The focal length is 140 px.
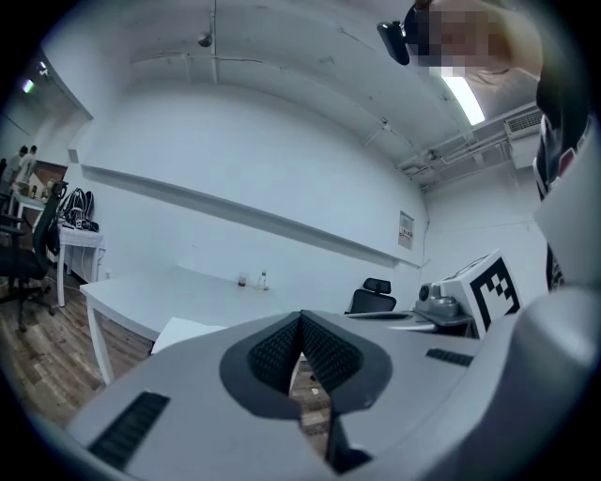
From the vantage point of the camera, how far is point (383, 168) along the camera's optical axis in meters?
1.885

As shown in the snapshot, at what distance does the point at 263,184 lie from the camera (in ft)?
4.179

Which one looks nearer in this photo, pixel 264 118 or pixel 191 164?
pixel 191 164

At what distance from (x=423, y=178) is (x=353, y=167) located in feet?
5.498

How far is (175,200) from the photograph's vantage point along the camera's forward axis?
43.47 inches

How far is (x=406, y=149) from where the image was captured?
65.86 inches

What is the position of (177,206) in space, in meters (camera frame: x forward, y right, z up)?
(1.113, -1.194, 0.345)

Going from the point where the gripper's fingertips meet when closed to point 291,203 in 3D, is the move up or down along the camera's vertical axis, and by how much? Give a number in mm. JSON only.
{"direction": "up", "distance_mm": 425}

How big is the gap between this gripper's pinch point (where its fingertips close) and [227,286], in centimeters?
117.6

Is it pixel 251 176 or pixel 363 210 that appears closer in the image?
pixel 251 176

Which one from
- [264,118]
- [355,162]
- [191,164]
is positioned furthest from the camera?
[355,162]

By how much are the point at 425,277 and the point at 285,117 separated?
3.200 meters

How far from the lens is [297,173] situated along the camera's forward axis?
1.396 m

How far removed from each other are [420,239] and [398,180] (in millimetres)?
1091

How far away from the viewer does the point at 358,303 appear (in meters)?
1.585

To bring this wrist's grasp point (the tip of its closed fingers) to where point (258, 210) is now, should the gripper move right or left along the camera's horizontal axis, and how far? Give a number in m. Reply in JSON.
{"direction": "left", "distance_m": 0.399}

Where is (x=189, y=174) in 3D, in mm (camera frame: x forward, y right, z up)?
(1041, -1025, 622)

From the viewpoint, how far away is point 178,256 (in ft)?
3.599

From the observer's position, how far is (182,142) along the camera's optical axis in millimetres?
1008

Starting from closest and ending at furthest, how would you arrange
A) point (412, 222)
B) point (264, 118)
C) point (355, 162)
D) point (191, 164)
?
1. point (191, 164)
2. point (264, 118)
3. point (355, 162)
4. point (412, 222)

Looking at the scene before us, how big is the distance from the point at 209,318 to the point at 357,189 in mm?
1871

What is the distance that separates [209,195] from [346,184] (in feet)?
4.817

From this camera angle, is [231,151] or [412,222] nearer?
[231,151]

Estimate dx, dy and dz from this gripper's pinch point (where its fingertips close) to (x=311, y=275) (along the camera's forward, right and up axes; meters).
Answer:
(1.405, 0.110, -0.319)

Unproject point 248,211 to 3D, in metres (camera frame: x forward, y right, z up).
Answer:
(1.346, -0.515, 0.294)

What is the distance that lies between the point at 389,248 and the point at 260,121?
2256mm

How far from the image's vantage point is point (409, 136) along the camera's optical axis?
4.724 feet
